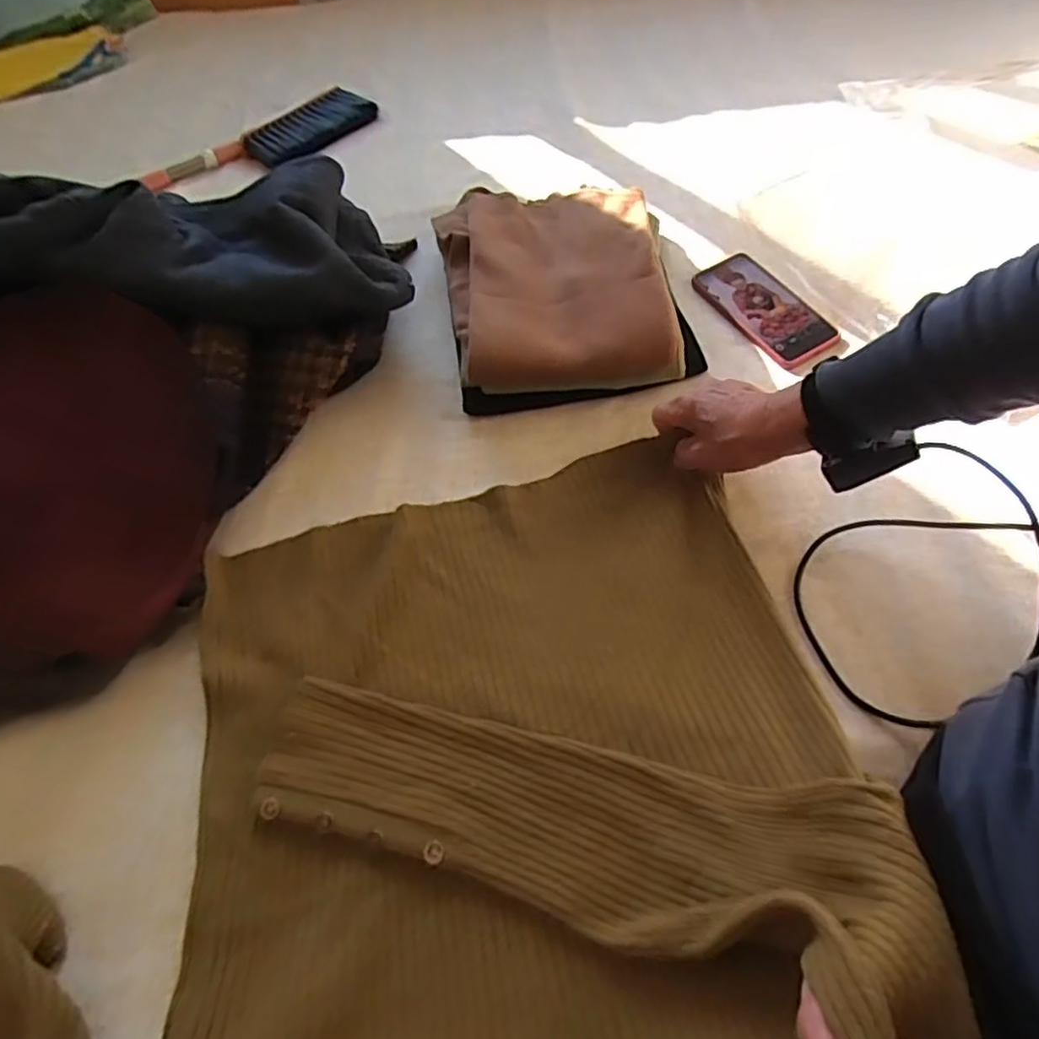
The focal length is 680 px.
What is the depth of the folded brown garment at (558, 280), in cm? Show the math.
Opposite edges: (447, 287), (670, 289)
Real size parallel to the image plane ≈ 24.3 cm
Size in pixels = √((670 − 447)² + (289 − 287)²) = 223 px
Depth = focal length × real size / size in pixels = 680 × 24.3 / 223 = 74.1 cm
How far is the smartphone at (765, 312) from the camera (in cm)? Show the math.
Opposite edges: (710, 266), (819, 359)
Real size parallel to the image plane ≈ 15.8 cm
Size in pixels = √((819 − 710)² + (359 − 266)²) = 143 px
Depth = focal length × real size / size in pixels = 680 × 15.8 / 143 = 75.1 cm
